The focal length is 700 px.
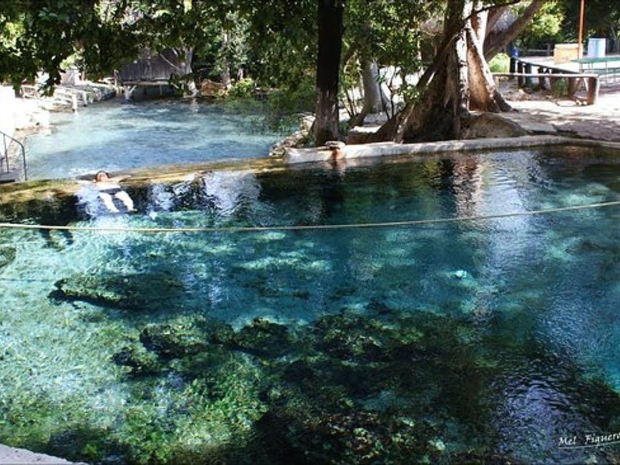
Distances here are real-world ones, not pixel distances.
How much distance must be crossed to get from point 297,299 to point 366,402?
200 centimetres

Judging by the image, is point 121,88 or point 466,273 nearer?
point 466,273

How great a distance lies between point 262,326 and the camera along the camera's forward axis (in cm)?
621

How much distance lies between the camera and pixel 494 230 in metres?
8.32

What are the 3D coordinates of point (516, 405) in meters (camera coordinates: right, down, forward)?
(1.41, 1.18, 4.82)

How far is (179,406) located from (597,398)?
292 cm

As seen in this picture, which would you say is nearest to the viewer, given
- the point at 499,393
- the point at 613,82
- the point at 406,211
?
the point at 499,393

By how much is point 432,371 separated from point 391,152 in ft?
21.7

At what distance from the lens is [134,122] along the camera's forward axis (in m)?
25.8

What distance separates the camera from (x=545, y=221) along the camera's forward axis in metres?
8.50

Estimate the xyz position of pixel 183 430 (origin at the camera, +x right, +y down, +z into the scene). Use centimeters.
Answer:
(-84, 131, 464)

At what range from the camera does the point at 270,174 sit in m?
10.6

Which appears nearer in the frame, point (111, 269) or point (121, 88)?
point (111, 269)

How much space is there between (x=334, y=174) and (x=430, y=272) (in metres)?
3.60

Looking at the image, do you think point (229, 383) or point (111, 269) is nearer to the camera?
point (229, 383)

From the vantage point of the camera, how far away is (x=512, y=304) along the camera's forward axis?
21.3ft

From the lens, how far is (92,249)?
27.0 ft

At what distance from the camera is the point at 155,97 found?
34.2 metres

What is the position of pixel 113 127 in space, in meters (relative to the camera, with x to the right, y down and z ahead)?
(-6.95, -3.74, 24.83)

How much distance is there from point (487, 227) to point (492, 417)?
4035 mm

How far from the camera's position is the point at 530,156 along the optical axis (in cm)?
1131

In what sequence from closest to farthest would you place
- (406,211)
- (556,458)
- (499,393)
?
1. (556,458)
2. (499,393)
3. (406,211)

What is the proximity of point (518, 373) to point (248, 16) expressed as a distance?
667 cm
